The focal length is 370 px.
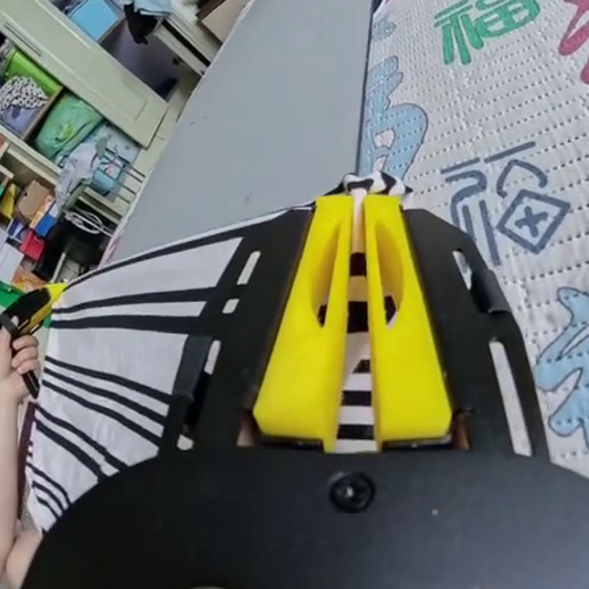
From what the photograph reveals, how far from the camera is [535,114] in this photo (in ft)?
0.59

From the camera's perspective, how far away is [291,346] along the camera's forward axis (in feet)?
0.26

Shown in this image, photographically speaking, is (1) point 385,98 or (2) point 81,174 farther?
(2) point 81,174

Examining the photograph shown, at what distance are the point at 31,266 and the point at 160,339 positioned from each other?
243.8 cm

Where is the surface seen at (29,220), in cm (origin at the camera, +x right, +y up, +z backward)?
(-160.6, 34.5, -193.9)

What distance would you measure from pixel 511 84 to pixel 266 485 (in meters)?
0.27

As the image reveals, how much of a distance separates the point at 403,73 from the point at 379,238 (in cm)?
26.7

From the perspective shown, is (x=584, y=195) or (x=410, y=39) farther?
(x=410, y=39)

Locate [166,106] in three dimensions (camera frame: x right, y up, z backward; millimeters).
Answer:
(-996, 1319, -2445)

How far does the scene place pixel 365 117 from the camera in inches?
11.46

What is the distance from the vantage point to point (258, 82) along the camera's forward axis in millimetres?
488

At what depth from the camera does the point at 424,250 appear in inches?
3.55

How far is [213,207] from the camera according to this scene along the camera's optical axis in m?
0.40

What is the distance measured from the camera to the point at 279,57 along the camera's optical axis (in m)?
0.48

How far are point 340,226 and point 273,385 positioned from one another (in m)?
0.05

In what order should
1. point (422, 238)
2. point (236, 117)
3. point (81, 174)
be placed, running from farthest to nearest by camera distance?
1. point (81, 174)
2. point (236, 117)
3. point (422, 238)

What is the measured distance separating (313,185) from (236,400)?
0.25 metres

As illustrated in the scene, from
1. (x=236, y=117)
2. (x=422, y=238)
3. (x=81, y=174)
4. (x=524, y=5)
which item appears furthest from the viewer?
(x=81, y=174)

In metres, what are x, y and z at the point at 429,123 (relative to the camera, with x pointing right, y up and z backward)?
(0.098, 0.123, -0.238)

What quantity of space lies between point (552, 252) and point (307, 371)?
15.4 centimetres

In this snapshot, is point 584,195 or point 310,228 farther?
point 584,195

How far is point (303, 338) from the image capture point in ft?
0.26

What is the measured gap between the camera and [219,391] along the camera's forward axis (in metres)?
0.07
